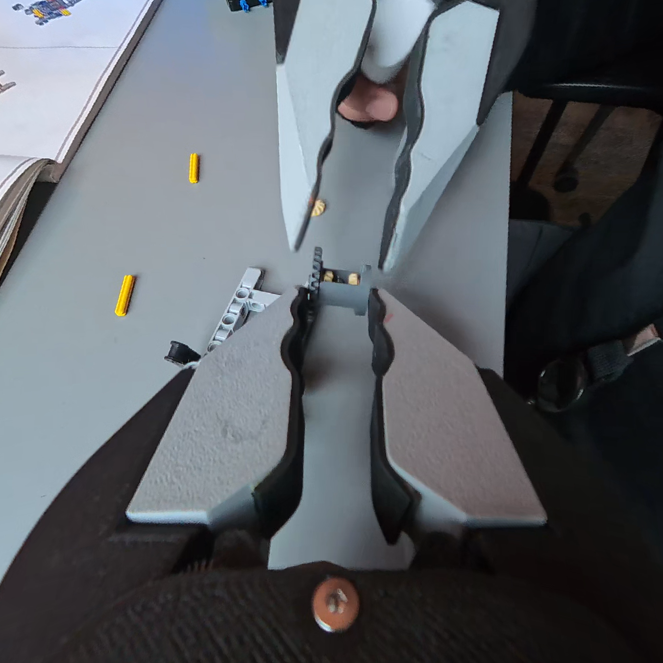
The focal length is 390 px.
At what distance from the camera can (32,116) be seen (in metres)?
0.28

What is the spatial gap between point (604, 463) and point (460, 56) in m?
0.18

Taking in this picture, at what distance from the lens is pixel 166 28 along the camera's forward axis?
0.33m

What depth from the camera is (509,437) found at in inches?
3.01

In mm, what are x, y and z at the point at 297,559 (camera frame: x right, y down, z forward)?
(-12, 87, 151)

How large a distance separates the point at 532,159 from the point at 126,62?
898 mm

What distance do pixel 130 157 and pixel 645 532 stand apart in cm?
34.0

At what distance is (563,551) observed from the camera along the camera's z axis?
5.8 cm

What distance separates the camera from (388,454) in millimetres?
74

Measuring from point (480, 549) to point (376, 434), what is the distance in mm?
26

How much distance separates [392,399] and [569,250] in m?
0.23

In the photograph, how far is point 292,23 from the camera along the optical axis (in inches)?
5.40

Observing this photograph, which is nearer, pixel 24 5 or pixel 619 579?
pixel 619 579

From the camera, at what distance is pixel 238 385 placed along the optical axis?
90mm

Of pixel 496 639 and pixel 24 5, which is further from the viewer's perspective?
pixel 24 5

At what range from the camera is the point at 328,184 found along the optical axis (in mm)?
239

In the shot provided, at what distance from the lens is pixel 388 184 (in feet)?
0.78

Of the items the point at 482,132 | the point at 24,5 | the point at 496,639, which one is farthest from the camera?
the point at 24,5

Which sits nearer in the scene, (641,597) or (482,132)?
(641,597)

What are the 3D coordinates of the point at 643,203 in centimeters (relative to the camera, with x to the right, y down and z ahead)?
(16.1, -6.6, 19.9)

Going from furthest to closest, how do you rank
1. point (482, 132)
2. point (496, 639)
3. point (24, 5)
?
point (24, 5) > point (482, 132) > point (496, 639)

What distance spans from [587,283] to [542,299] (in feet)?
0.12

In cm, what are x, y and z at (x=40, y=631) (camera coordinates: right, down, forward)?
(-3.7, 3.9, 5.2)
